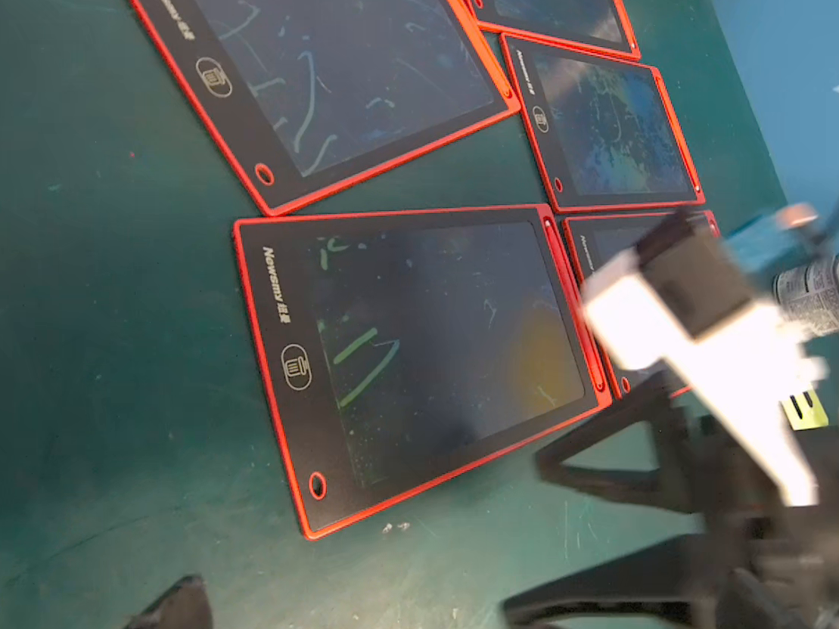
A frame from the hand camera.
What's the sideways correction so the jaws line up with the tablet seen at (319, 39) (centimeters)?
8.5 cm left
What is the depth gap between the gripper fingertips and the tablet seen at (319, 39), along the approach direction only (centimeters)?
26.3 cm
